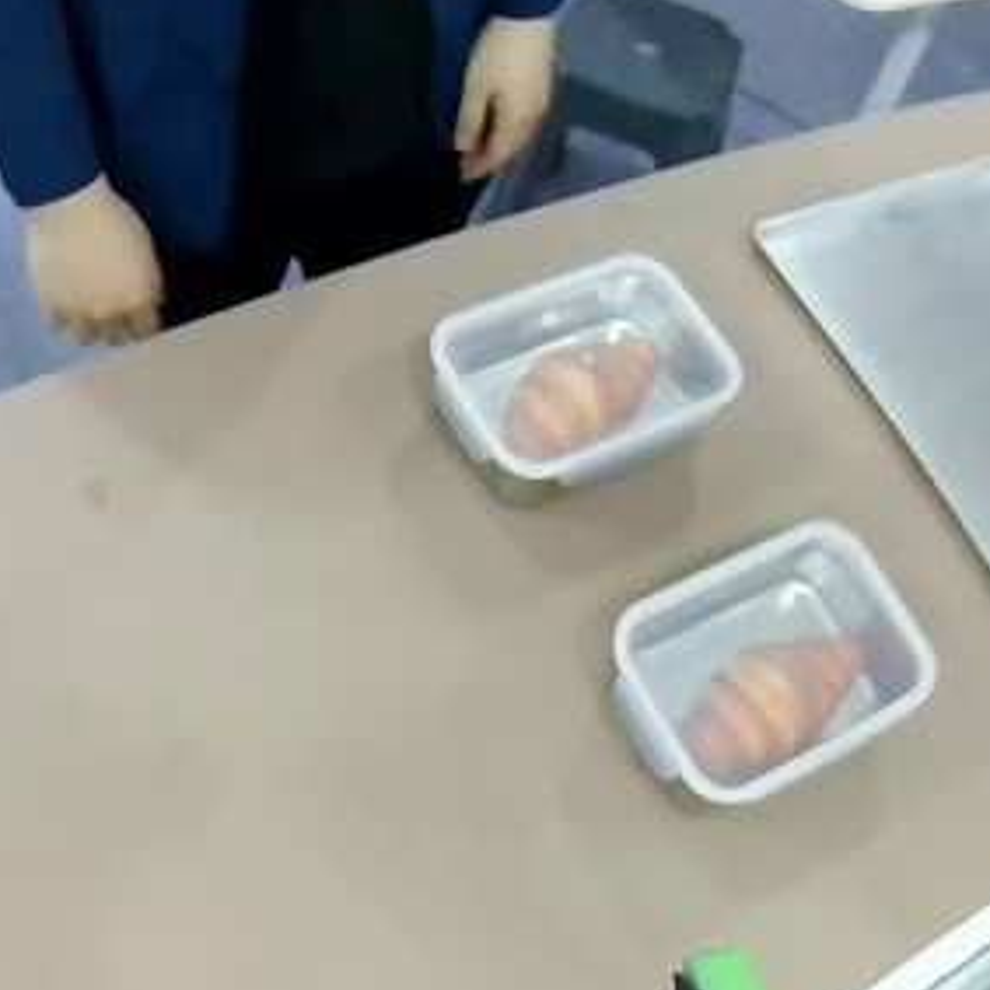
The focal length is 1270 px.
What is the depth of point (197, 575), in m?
0.786
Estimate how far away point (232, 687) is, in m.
0.763
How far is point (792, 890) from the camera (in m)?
0.723
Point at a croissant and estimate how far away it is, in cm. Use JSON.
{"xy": [774, 697], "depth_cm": 72.0}
